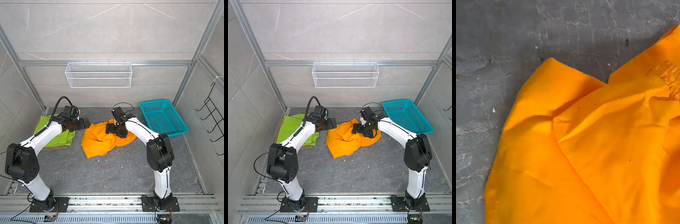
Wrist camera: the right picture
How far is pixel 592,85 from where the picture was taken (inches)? The camera is 8.8 inches from pixel 592,85.
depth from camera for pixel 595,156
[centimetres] I'd say 18.8 centimetres.
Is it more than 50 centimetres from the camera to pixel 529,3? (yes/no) no
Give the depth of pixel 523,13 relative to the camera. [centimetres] About 24.4 centimetres from the camera.
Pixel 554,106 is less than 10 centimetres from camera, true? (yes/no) no
